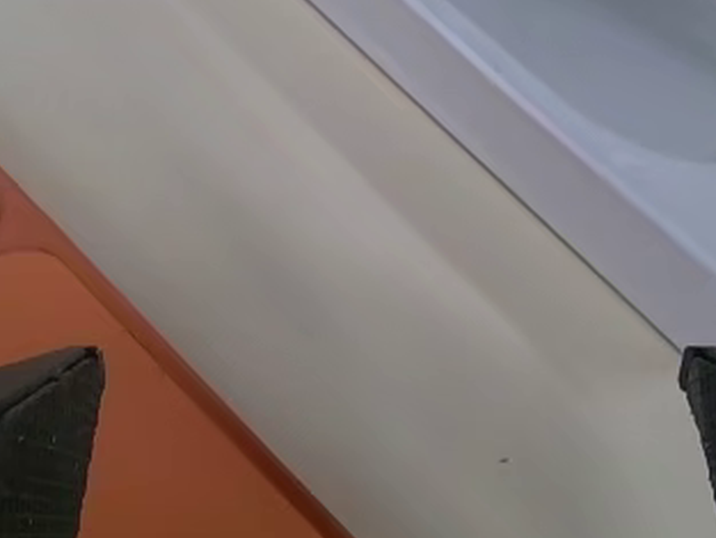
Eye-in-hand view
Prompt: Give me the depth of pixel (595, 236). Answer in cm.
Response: The depth is 17.7 centimetres.

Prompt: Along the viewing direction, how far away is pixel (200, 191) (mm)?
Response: Its depth is about 176 millimetres.

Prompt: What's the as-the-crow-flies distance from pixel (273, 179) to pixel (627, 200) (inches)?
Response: About 2.7 inches apart.

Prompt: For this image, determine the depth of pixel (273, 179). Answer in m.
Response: Maybe 0.181 metres.

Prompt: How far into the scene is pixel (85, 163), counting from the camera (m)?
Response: 0.175 metres or so.

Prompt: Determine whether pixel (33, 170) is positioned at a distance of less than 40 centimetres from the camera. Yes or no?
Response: Yes

